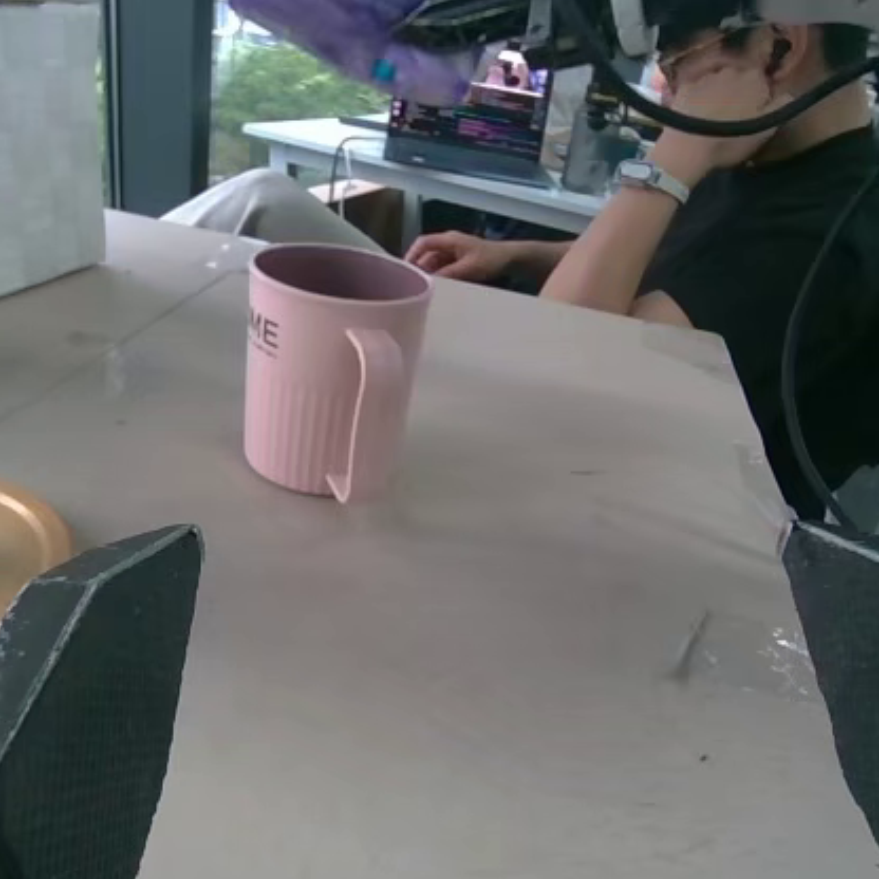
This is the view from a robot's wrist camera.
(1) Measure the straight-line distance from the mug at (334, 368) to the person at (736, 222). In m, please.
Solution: about 0.635 m
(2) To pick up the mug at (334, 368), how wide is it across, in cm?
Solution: about 7.2 cm
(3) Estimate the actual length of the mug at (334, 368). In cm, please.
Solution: about 11.2 cm
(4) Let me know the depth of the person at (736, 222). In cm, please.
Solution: about 82.0 cm
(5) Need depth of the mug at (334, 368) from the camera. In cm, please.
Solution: about 33.9 cm
